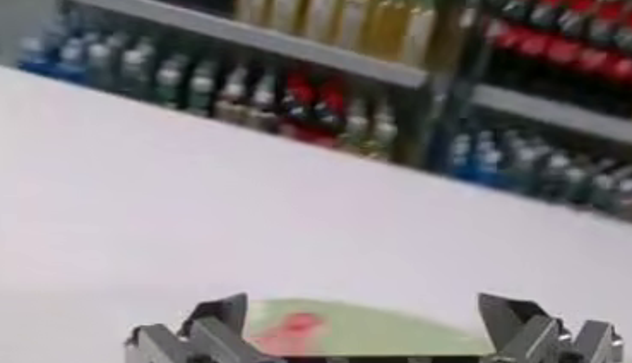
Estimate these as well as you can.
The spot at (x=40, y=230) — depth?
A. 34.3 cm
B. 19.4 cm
A.
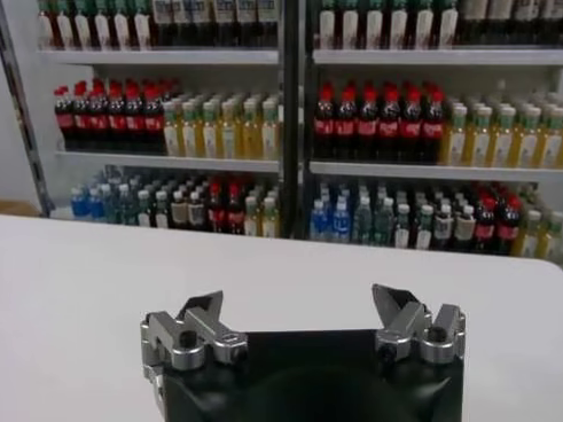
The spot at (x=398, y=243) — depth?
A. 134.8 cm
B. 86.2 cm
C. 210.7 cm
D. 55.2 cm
A.
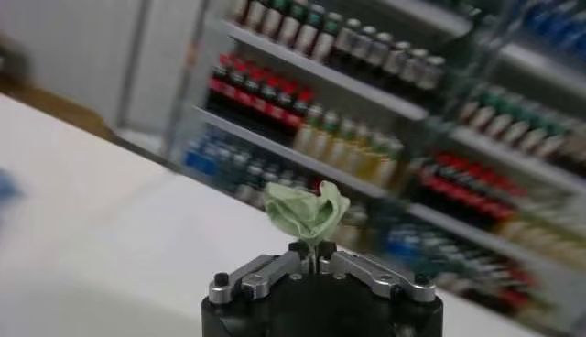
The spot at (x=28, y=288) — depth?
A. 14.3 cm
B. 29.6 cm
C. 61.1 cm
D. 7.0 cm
B.
